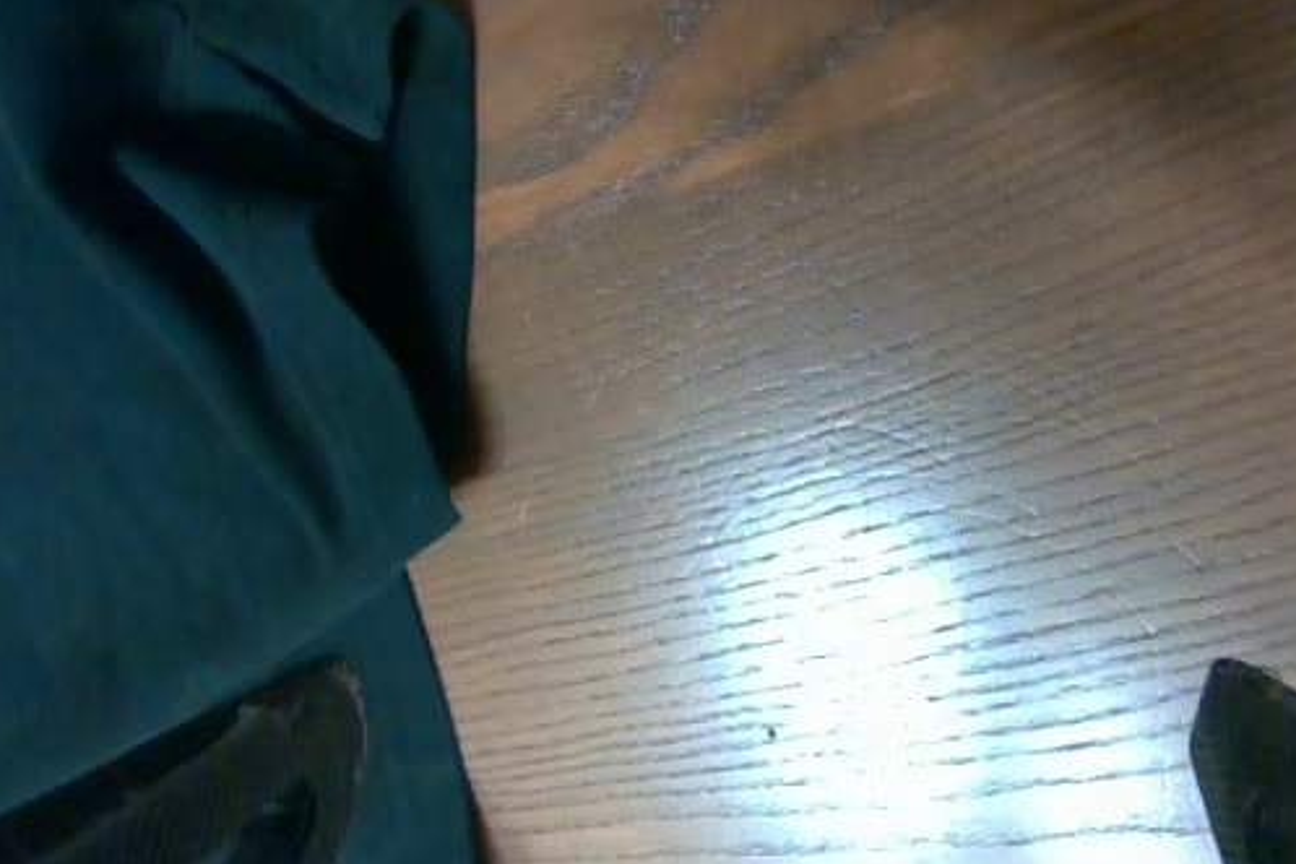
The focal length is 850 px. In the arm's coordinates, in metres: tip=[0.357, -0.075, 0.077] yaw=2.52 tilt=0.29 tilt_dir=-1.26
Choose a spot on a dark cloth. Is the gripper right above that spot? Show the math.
Dark cloth: at (214, 126)
Going straight down, the gripper lands at: (875, 478)
Gap right in the image ≈ -0.156 m
Gap up in the image ≈ 0.073 m
Image right, in the arm's axes = (cos(yaw), sin(yaw)) = (cos(2.52), sin(2.52)) = (-0.813, 0.582)
Image up, in the arm's axes = (-sin(yaw), cos(yaw)) = (-0.582, -0.813)
Move = gap right * image right + gap up * image up = -0.156 * (-0.813, 0.582) + 0.073 * (-0.582, -0.813) = (0.084, -0.150) m
Target = tip + move = (0.357, -0.075) + (0.084, -0.150) = (0.441, -0.225) m
Distance to move = sqrt(0.084^2 + (-0.150)^2) = 0.172 m
Lined up (within 0.02 m)? 0.172 >= 0.02, so no
